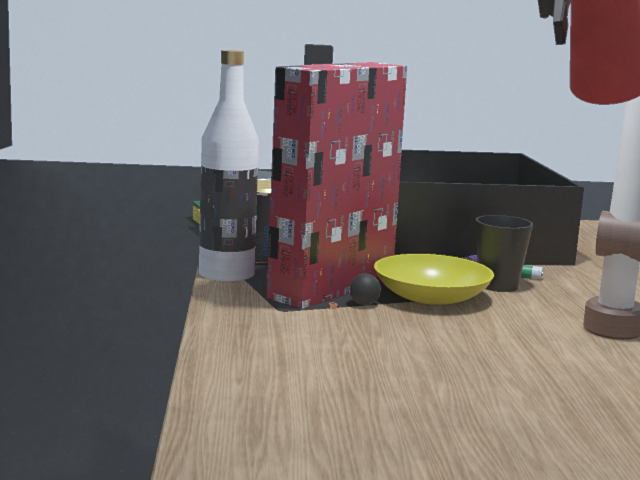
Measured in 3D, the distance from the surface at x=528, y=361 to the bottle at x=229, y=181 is 0.5 m.
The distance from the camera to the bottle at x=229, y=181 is 1.3 m.
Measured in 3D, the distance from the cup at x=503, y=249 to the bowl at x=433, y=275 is 0.1 m.
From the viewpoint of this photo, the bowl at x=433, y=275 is 1.4 m away.
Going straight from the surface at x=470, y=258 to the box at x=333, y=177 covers 0.3 m.
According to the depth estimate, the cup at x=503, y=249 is 1.3 m from the camera.
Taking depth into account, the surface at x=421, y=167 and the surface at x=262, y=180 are 0.4 m apart.
